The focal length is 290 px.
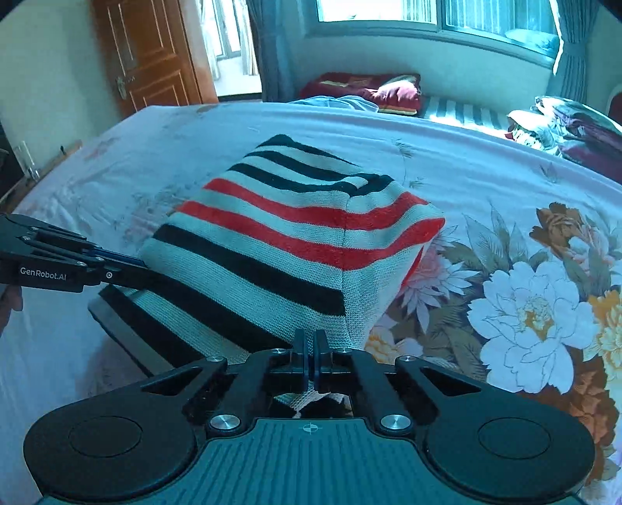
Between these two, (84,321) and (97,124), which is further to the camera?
(97,124)

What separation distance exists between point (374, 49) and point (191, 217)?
1.781m

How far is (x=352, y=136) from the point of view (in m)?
0.404

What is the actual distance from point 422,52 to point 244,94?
2243 millimetres

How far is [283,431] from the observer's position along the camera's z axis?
5.4cm

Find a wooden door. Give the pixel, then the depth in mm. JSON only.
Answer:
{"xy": [147, 54], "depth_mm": 1535}

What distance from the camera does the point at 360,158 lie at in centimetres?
35.9

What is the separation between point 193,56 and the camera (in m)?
1.895

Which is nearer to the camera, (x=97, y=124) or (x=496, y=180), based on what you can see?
(x=496, y=180)

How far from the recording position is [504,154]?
338mm

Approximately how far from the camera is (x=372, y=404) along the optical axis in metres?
0.063

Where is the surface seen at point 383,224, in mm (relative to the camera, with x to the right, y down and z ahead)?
(56, -34, 217)

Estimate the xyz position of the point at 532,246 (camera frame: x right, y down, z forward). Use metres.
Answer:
(0.221, -0.022, 0.228)

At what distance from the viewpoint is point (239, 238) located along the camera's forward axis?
0.213m

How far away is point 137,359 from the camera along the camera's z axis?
0.153 meters

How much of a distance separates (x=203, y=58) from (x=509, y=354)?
293.6cm

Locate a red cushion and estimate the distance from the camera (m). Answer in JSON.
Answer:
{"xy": [373, 93], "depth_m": 1.196}

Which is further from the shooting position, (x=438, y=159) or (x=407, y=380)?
(x=438, y=159)

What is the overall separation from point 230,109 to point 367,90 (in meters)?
0.950
